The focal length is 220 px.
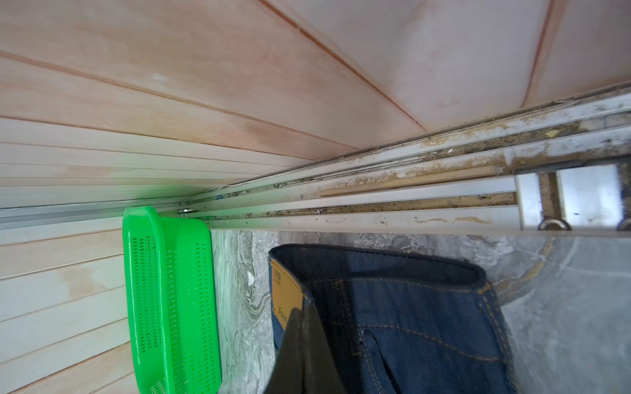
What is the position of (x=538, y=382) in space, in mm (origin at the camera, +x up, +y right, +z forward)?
(-106, 142, 133)

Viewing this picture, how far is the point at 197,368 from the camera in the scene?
36.3cm

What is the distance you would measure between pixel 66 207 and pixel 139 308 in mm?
242

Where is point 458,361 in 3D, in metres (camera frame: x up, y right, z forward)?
(-0.104, 0.103, 0.146)

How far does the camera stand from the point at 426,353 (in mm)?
158

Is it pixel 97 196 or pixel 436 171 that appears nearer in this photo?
pixel 436 171

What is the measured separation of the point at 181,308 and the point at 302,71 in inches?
15.12

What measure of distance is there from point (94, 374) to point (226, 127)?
64.0 cm

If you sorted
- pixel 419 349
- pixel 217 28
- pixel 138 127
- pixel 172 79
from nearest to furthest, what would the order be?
pixel 217 28, pixel 172 79, pixel 138 127, pixel 419 349

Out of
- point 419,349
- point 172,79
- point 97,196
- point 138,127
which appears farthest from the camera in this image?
point 97,196

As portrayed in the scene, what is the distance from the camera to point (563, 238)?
125 millimetres

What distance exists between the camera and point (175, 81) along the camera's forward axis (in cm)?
9.5

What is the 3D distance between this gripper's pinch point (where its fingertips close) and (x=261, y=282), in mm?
247

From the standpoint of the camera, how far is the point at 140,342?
0.493 m

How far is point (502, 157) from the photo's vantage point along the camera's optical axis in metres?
0.164

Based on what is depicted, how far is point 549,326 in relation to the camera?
13.0 centimetres

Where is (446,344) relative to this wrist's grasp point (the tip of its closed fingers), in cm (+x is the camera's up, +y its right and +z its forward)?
(-4.5, 9.6, 5.5)

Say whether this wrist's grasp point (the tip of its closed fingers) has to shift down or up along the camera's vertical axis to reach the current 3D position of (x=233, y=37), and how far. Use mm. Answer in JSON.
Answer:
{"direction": "up", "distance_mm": 100}

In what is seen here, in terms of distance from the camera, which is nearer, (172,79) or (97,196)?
(172,79)

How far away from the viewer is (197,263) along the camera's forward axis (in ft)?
1.236

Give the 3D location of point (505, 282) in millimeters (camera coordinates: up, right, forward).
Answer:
(-53, 129, 141)

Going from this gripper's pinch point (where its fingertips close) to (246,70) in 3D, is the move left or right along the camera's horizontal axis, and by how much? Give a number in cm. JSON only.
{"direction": "left", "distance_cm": 2.5}

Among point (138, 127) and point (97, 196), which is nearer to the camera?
point (138, 127)

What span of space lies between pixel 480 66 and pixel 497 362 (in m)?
0.162

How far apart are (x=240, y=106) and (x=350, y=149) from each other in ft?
0.449

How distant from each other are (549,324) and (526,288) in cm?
2.0

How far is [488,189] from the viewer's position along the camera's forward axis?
15.6 cm
